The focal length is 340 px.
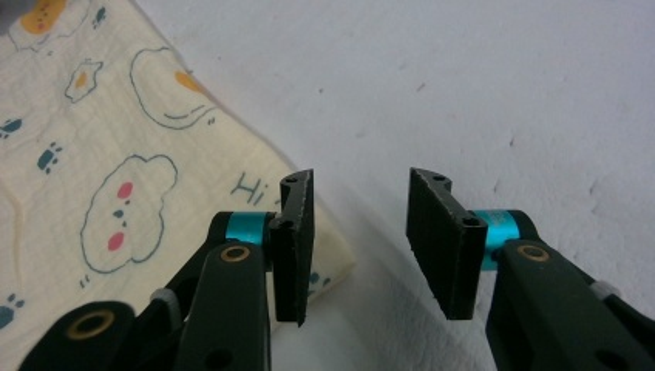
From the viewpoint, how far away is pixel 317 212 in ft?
0.413

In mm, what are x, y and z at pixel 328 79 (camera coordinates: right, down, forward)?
(1, -49, 155)

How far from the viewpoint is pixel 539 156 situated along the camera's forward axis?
11.5 centimetres

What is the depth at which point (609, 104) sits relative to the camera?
11.7 centimetres

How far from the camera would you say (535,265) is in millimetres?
62

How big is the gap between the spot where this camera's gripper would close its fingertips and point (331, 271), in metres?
0.024

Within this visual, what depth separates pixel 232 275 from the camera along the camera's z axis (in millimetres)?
61

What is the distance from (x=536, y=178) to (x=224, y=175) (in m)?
0.120

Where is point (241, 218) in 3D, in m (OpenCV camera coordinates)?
(-0.021, 0.008, 0.081)

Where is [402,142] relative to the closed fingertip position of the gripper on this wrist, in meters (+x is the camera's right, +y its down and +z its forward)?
(0.021, -0.023, 0.019)

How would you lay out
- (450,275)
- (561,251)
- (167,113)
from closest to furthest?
(450,275) → (561,251) → (167,113)

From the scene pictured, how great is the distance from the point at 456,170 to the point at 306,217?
0.067 m

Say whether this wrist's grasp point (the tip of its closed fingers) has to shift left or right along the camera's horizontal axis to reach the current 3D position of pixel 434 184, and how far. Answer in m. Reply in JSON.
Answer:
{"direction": "right", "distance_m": 0.019}

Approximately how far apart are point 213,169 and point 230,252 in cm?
8.9

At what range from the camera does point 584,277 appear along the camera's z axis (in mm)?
62

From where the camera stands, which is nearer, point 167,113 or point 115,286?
point 115,286

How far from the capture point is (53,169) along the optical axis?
178 millimetres

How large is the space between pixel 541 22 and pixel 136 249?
19.5 centimetres

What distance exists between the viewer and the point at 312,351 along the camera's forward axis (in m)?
0.107

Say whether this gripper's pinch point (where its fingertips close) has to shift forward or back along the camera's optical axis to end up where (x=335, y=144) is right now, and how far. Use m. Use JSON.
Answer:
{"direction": "forward", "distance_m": 0.026}

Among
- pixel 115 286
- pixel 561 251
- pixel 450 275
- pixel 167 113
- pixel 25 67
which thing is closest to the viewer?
pixel 450 275

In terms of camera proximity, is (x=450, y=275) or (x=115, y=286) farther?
(x=115, y=286)

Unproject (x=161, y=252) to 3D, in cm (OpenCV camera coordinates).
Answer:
(-6.8, 2.8, 13.8)

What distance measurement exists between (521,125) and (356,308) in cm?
8.8

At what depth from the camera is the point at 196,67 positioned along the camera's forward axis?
0.184 metres

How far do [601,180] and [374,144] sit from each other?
0.076 meters
